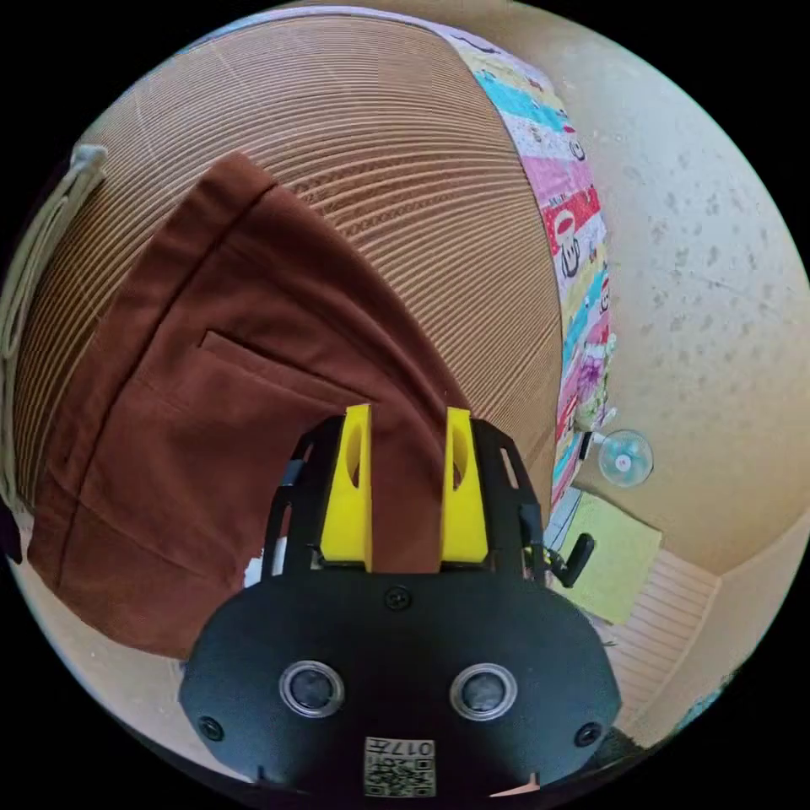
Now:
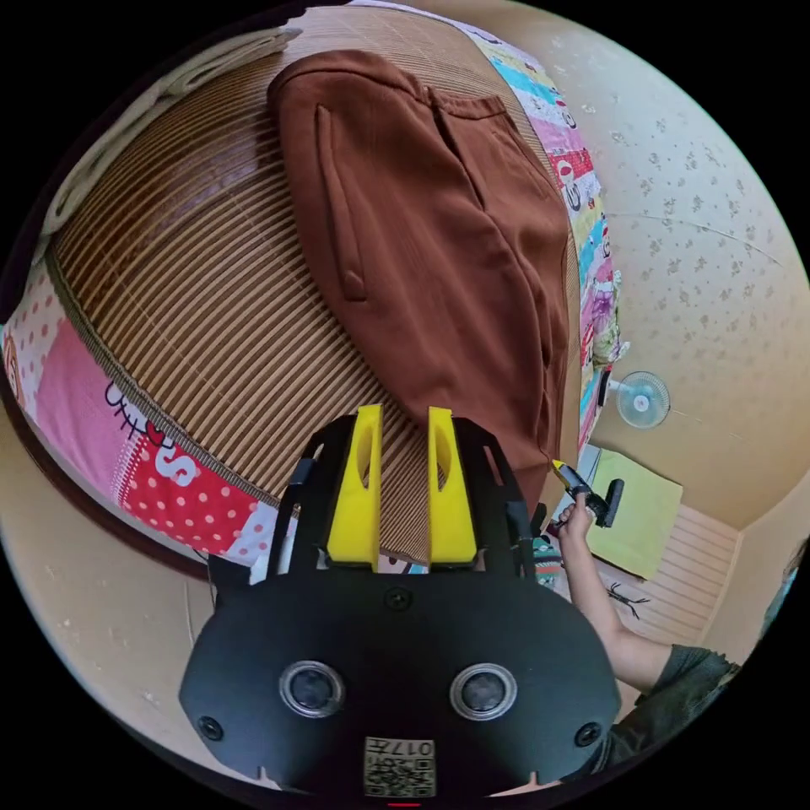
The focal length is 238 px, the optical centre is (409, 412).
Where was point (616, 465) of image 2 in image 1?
[595, 511]
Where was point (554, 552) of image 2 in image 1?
hidden
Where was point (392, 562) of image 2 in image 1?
hidden
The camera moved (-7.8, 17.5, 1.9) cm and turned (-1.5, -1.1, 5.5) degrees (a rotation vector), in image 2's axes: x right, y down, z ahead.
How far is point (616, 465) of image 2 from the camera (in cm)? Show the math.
Same point in image 1: (595, 511)
Lens distortion: too large to triangulate
Depth by eye ≈ 152.0 cm
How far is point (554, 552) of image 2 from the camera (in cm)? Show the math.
Same point in image 1: hidden, so can't triangulate
Depth by eye ≈ 72.4 cm
